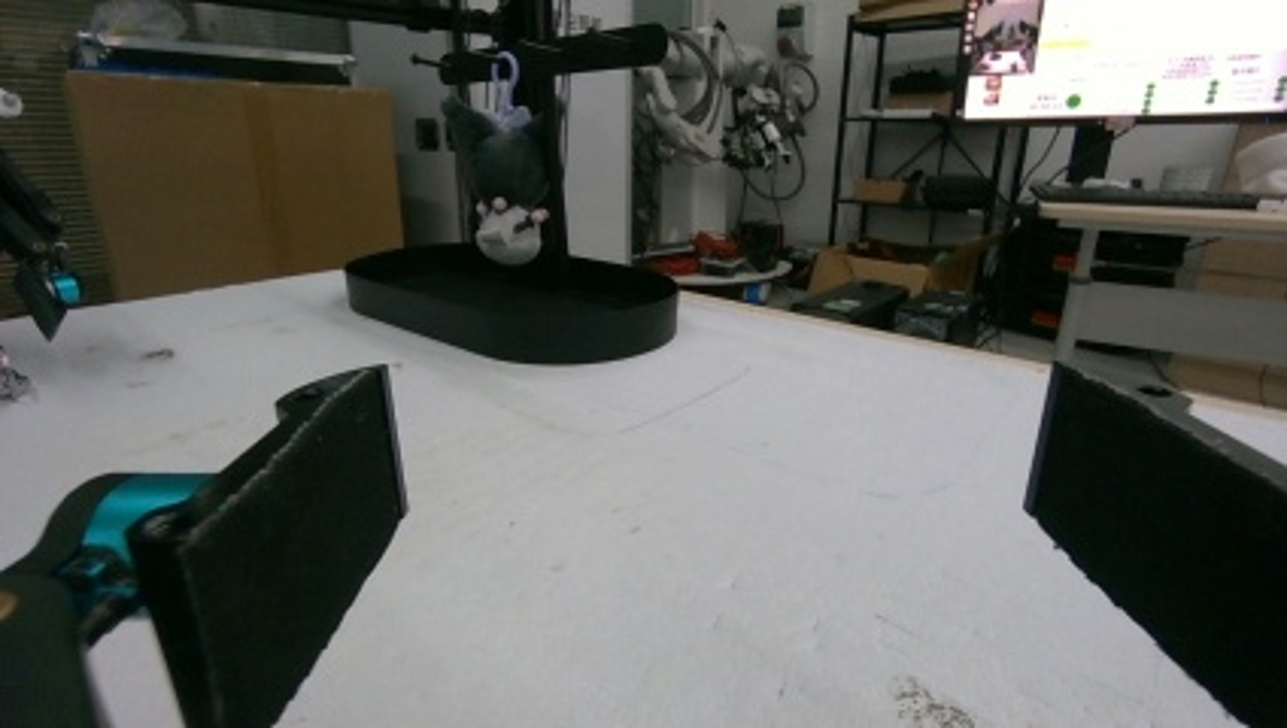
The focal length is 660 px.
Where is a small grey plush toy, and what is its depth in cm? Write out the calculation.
Pixel: (499, 141)
Edges: (493, 115), (508, 262)
Apparent size = sqrt((508 - 493)**2 + (262 - 115)**2) = 148 px
Actual size ~ 11.0 cm
Depth = focal length * actual size / apparent size = 660 * 11.0 / 148 = 49.1 cm
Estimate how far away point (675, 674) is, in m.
0.172
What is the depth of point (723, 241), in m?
3.117
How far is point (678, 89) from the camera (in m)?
2.985
